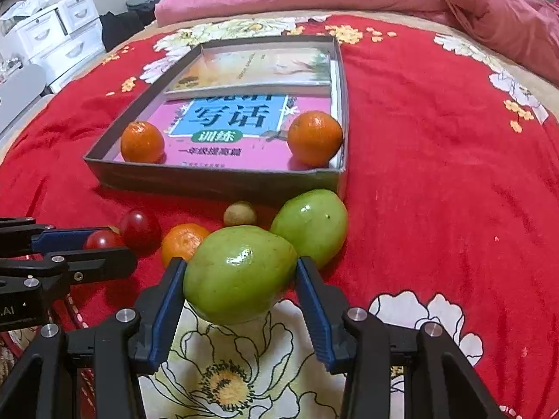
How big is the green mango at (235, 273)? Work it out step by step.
Actual span ≈ 3.9 cm
Edge pixels: (197, 249), (277, 300)
Apparent span = √((277 - 197)² + (300 - 249)²) = 95 px
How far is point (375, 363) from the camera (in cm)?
5.2
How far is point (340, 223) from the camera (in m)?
0.143
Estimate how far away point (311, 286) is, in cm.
8.9
